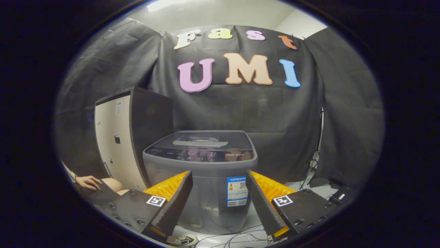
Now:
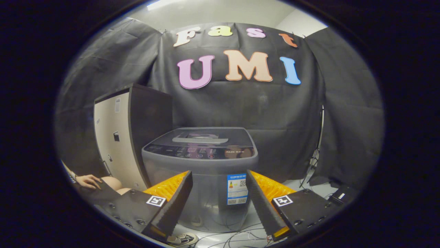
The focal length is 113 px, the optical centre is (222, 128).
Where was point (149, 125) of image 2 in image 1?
[149, 128]
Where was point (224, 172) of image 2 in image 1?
[224, 174]
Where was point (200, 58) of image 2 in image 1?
[200, 61]
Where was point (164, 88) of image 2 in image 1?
[165, 91]
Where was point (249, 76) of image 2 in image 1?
[248, 79]
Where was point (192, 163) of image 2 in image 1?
[192, 166]
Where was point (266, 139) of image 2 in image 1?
[265, 142]
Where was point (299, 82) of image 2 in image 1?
[298, 84]
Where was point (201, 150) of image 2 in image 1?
[202, 152]
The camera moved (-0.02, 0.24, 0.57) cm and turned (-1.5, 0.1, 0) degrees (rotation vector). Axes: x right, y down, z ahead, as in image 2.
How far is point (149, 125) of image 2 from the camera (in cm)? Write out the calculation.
Match in image 1: (149, 128)
Lens distortion: too large to triangulate
Estimated depth ≈ 36.2 cm
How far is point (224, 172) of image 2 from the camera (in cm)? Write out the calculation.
Match in image 1: (224, 174)
Lens distortion: too large to triangulate
Estimated depth ≈ 25.6 cm
